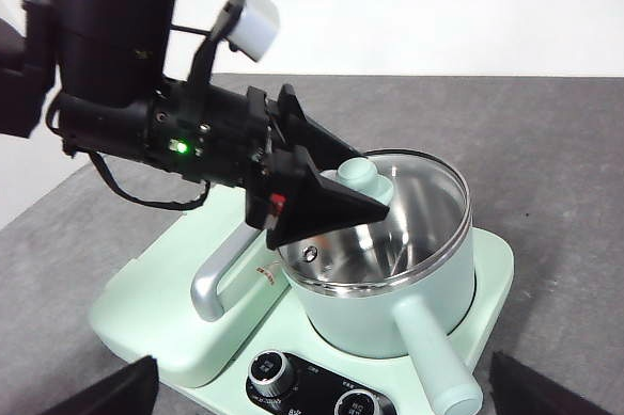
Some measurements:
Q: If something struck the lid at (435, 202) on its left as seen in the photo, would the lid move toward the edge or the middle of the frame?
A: the edge
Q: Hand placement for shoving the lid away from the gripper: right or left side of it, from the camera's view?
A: left
